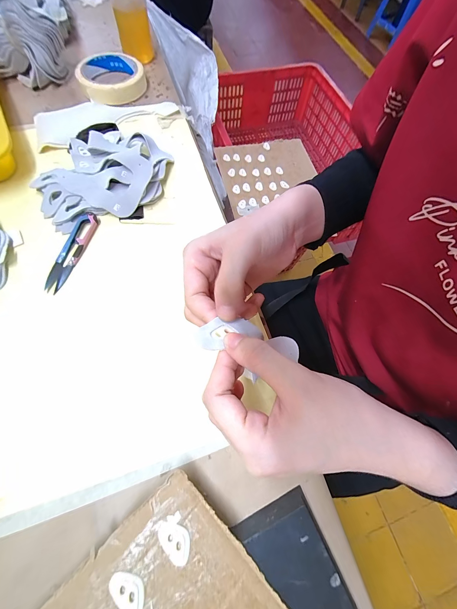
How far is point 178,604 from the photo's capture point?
0.159 metres

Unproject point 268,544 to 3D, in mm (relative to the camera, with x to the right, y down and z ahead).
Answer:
(27, 167, 176)

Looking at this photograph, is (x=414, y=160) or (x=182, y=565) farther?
(x=414, y=160)

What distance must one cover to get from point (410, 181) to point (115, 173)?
29.9 cm

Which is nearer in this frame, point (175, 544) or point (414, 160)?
point (175, 544)

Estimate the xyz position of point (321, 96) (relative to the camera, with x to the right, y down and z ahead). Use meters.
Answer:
(0.314, -0.706, 0.862)

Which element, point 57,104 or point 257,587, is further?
point 57,104

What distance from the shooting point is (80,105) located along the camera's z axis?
0.369 m

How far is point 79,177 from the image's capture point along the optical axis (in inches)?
11.87

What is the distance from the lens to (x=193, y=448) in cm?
21.9

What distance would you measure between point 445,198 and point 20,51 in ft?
1.898

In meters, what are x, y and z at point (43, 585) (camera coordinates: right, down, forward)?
(-0.130, 0.198, 0.179)

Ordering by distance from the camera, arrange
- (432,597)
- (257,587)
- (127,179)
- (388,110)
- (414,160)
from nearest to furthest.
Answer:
(257,587) → (414,160) → (388,110) → (127,179) → (432,597)

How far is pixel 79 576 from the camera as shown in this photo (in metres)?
0.162

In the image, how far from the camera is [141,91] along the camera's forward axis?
390 millimetres

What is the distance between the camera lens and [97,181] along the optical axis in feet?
0.990

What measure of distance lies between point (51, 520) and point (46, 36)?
22.73 inches

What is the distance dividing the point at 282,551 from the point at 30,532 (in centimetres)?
18.5

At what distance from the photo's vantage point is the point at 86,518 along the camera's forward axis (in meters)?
0.194

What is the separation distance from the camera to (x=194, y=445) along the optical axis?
22.0 centimetres

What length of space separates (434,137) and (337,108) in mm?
815

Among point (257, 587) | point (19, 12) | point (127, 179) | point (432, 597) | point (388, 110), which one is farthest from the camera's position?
point (432, 597)
